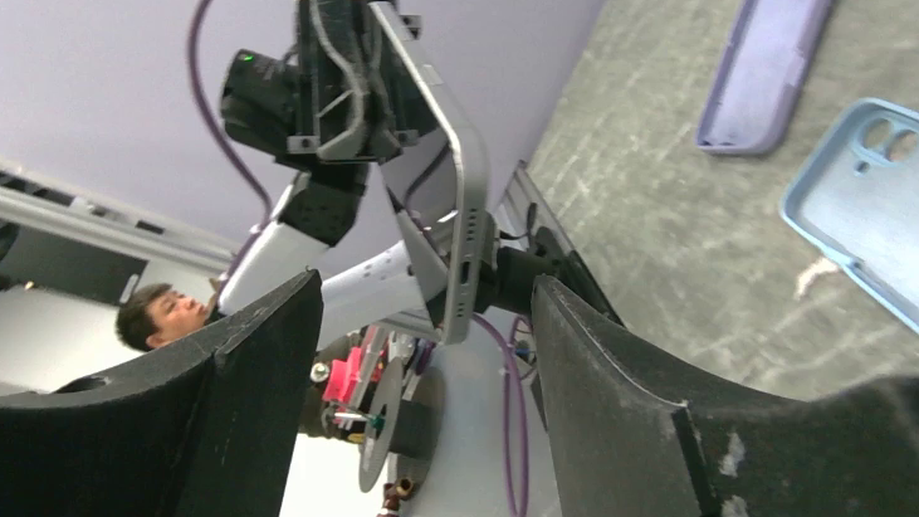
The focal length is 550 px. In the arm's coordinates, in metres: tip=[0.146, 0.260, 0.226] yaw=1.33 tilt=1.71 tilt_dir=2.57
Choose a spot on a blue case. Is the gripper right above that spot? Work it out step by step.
Blue case: pixel (896, 211)
Spot straight below the gripper: right of the picture
Offset right in the picture ≈ 0.053 m (as if seen from straight overhead; perspective puts the point's pixel left of the landing spot)
Offset up in the picture ≈ 0.104 m
Picture right, in the arm's axes = (cos(yaw), sin(yaw)) = (cos(1.33), sin(1.33)) = (0.238, 0.971)
Picture up, in the arm's axes = (-sin(yaw), cos(yaw)) = (-0.971, 0.238)
Move = offset right · picture right + offset up · picture up = 0.053 · (0.238, 0.971) + 0.104 · (-0.971, 0.238) = (-0.088, 0.076) m
Target = tip + move = (0.146, 0.260) + (-0.088, 0.076) = (0.058, 0.336) m
Length of the move = √((-0.088)² + 0.076²) = 0.116 m
Lined up (within 0.02 m)? 0.116 ≥ 0.02, so no
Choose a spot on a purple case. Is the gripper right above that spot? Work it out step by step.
Purple case: pixel (777, 42)
Spot straight below the gripper: right of the picture
Offset right in the picture ≈ 0.100 m (as if seen from straight overhead; perspective puts the point's pixel left of the landing spot)
Offset up in the picture ≈ 0.259 m
Picture right, in the arm's axes = (cos(yaw), sin(yaw)) = (cos(1.33), sin(1.33)) = (0.238, 0.971)
Picture up, in the arm's axes = (-sin(yaw), cos(yaw)) = (-0.971, 0.238)
Move = offset right · picture right + offset up · picture up = 0.100 · (0.238, 0.971) + 0.259 · (-0.971, 0.238) = (-0.228, 0.159) m
Target = tip + move = (0.146, 0.260) + (-0.228, 0.159) = (-0.082, 0.419) m
Length of the move = √((-0.228)² + 0.159²) = 0.278 m
Lined up (within 0.02 m)? 0.278 ≥ 0.02, so no
